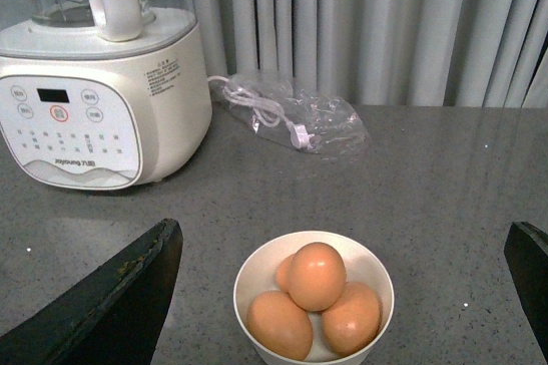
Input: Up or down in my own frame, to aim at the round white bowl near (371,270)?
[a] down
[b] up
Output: a
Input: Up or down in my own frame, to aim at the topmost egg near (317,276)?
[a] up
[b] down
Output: b
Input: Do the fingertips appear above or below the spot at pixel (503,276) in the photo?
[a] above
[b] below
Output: a
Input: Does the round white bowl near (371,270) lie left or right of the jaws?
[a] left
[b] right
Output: b
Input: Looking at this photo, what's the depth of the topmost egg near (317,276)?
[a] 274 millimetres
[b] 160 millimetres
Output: a
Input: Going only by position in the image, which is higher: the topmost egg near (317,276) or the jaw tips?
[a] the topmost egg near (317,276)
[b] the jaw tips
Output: b
